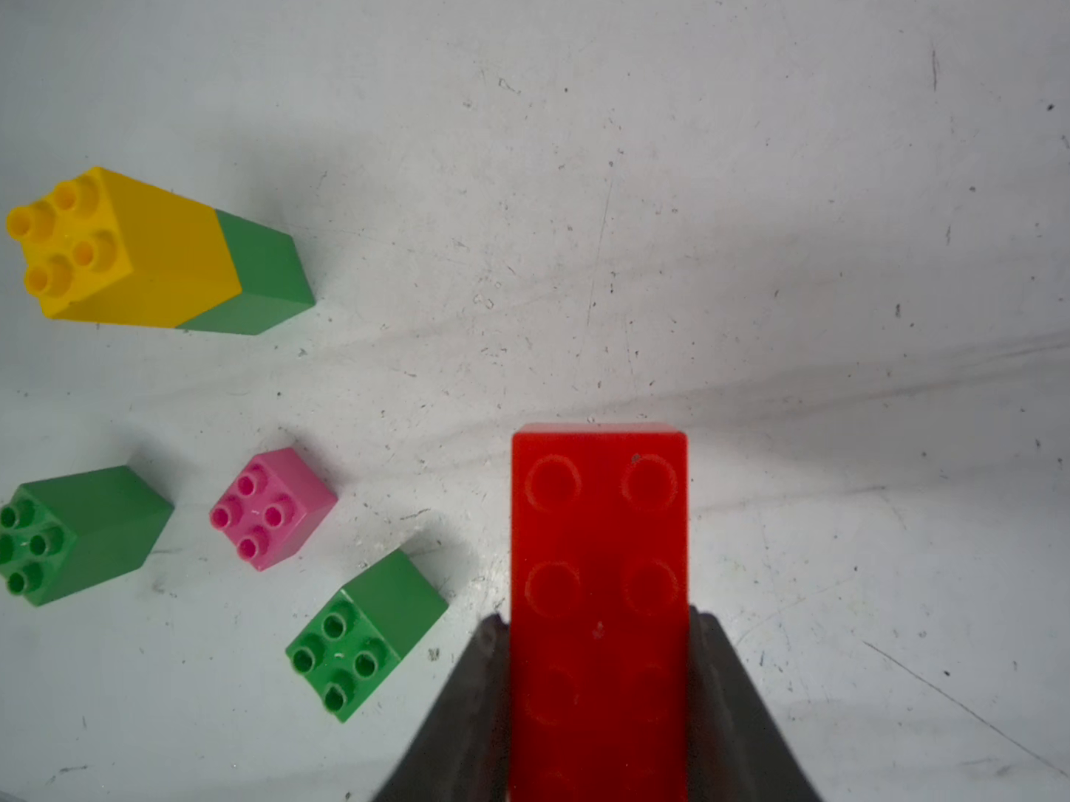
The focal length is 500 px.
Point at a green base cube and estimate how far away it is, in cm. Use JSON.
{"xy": [277, 295], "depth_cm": 19.5}
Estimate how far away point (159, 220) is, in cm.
15.6
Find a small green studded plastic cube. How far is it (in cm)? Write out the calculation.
Pixel: (380, 612)
Endpoints: (330, 600), (399, 661)
Size in the image = √((399 − 330)² + (661 − 600)²) = 92 px
Actual size ≈ 3.1 cm
Depth = focal length × actual size / size in the image = 500 × 3.1 / 92 = 16.8 cm
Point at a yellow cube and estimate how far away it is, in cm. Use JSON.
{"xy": [125, 246], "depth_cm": 14.2}
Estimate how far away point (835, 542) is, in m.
0.187
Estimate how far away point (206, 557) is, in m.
0.219
